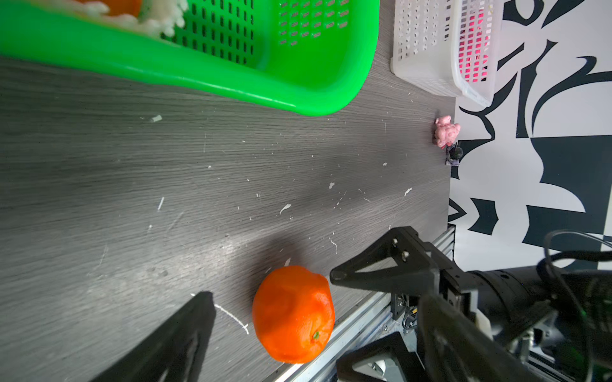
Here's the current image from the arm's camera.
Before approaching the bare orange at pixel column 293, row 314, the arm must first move 1.4 centimeters left and 7.6 centimeters down.
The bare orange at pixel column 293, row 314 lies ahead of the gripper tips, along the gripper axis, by 4.6 centimeters.
